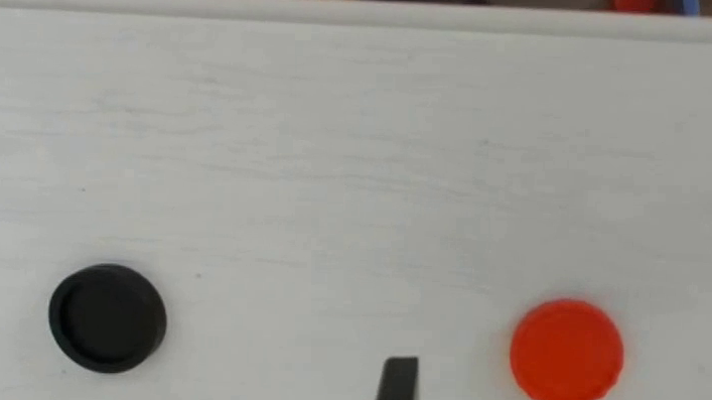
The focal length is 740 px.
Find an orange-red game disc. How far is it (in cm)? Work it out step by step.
Position in the image: (566, 355)
Opposite edges: (509, 353), (624, 353)
Apparent size = 624 - 509 = 115 px
Actual size ≈ 3.3 cm
Distance = focal length * actual size / apparent size = 740 * 3.3 / 115 = 21.2 cm
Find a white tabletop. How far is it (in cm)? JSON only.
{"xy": [315, 178], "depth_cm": 20.5}
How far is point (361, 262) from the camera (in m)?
0.21
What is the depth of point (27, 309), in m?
0.22
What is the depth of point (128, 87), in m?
0.20
